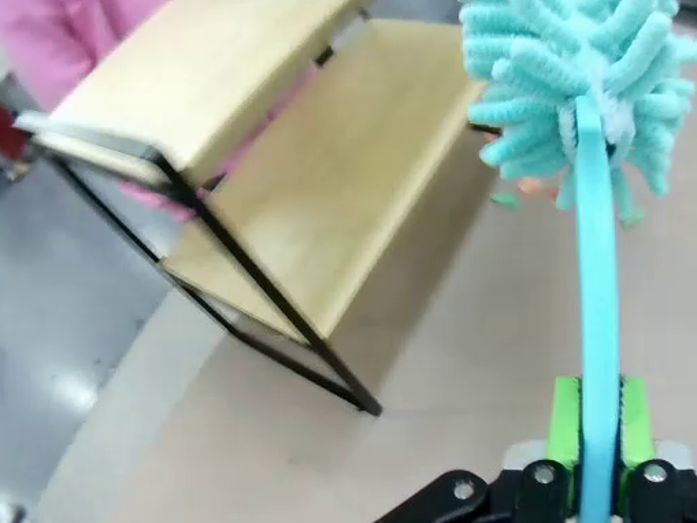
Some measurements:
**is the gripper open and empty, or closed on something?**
It's closed on a flat teal handle.

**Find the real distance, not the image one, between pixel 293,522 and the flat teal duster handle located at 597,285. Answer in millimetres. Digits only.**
377

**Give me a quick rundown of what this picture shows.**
A gripper with green fingertips holds a teal duster near a small two-tier wooden shelf with a black frame on a pale surface, with someone in pink behind it.

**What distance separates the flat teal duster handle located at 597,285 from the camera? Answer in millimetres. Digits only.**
122

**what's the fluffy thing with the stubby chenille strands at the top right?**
It's the head of a duster.

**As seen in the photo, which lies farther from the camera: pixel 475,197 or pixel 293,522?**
pixel 475,197

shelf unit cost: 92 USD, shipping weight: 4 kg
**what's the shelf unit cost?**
The shelf unit cost is 92 USD.

